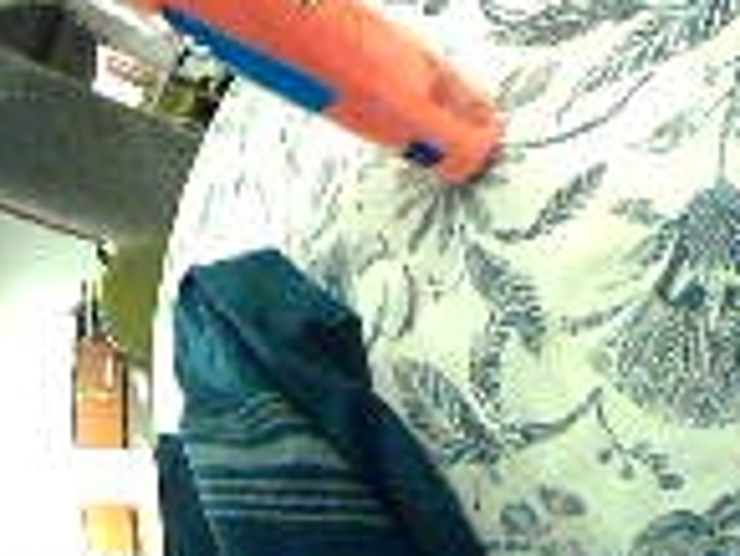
distant one of the spot at pixel (x=324, y=2), the spot at pixel (x=528, y=130)	The spot at pixel (x=528, y=130).
d(the spot at pixel (x=737, y=226), the spot at pixel (x=135, y=114))	1.960 metres.
distance between the spot at pixel (x=324, y=2) and the spot at pixel (x=558, y=119)	0.123 metres.
